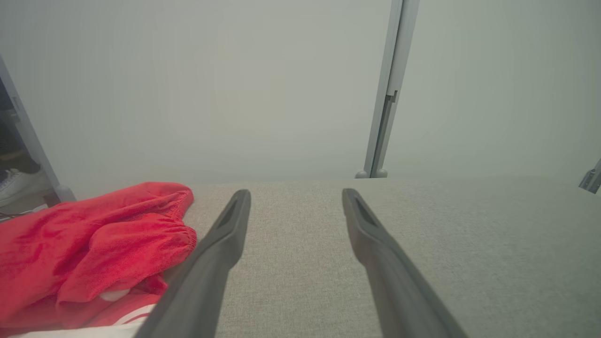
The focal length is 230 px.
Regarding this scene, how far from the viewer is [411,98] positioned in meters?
0.70

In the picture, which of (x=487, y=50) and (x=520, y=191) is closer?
(x=520, y=191)

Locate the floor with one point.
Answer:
[28,201]

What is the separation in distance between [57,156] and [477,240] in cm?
101.8

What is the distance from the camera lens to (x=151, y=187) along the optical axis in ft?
1.10

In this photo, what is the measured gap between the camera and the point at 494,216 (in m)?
0.36

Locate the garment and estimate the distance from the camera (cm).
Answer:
(85, 244), 20.8 cm

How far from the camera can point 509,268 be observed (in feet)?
0.89

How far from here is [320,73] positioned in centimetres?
63.5

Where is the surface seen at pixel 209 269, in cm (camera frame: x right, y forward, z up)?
(-2.7, 6.7, -2.7)

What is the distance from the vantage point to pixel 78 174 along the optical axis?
66.7 centimetres

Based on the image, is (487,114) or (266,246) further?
(487,114)

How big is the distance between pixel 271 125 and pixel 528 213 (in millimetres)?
605

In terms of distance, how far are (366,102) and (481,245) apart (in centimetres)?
50.4

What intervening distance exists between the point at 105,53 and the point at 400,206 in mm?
754

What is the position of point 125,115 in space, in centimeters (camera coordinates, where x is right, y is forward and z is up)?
(-48.3, 61.4, 17.5)

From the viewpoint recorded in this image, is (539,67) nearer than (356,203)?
No

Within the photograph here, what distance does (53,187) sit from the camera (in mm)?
668

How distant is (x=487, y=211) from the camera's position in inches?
14.83
